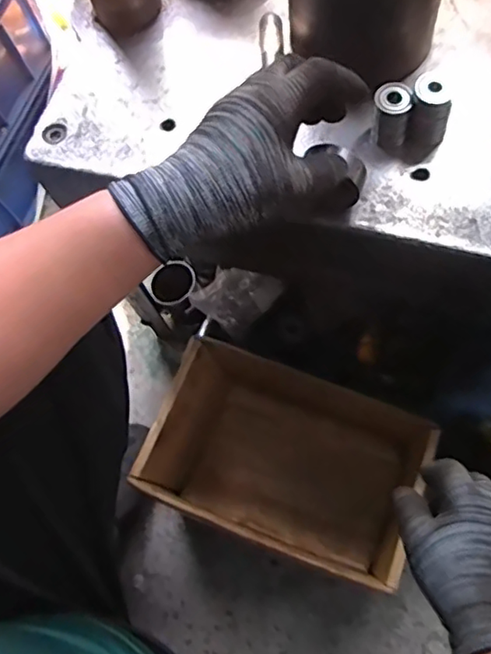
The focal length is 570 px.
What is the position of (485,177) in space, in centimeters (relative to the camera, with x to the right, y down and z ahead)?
(19.9, -12.3, 45.2)

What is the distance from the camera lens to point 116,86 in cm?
52.1

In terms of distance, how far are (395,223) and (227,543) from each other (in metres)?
0.53

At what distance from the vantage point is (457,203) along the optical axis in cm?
44.6

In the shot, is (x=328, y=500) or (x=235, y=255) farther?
(x=328, y=500)

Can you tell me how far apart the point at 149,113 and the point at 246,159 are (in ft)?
0.69

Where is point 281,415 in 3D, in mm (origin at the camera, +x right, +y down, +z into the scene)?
(55, 128, 830)

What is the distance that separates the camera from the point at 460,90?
1.576 ft

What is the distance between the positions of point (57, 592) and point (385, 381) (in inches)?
20.26

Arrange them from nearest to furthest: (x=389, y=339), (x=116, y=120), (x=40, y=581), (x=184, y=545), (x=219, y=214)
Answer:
(x=219, y=214)
(x=40, y=581)
(x=116, y=120)
(x=389, y=339)
(x=184, y=545)

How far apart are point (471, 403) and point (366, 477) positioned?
0.946 ft

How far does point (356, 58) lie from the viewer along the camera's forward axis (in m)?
0.47

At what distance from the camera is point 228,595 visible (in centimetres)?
76.4

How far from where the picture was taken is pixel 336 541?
0.74 m

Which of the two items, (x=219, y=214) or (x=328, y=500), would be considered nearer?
(x=219, y=214)

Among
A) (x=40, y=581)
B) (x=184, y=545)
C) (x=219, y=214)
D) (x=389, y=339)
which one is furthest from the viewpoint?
(x=184, y=545)

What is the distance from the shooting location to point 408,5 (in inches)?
16.29

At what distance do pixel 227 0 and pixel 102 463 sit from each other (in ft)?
1.45

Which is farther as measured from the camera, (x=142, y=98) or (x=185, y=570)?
(x=185, y=570)

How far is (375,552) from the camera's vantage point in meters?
0.71

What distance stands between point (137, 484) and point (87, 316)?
31.2cm

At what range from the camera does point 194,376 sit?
0.69 meters

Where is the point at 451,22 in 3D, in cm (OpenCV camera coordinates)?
(19.2, -28.1, 50.7)
